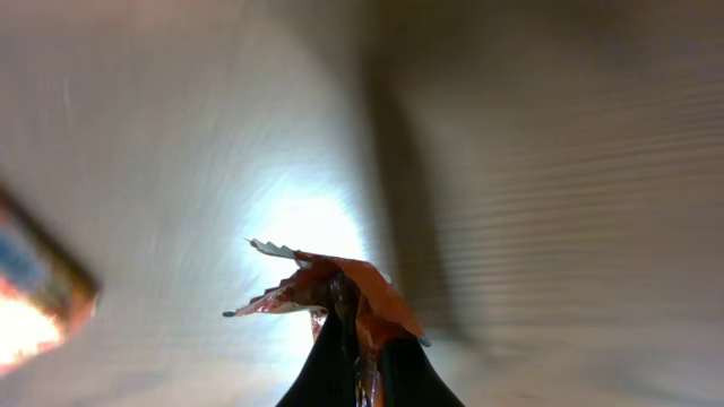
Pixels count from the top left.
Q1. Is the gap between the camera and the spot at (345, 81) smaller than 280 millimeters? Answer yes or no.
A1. yes

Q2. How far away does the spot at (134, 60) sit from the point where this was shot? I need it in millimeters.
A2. 140 millimeters

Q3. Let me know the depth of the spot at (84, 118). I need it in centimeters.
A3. 14.9 centimeters

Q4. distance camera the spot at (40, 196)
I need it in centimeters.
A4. 16.4 centimeters

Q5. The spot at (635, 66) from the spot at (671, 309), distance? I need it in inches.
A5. 4.8 inches

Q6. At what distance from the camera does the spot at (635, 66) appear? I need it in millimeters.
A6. 136 millimeters

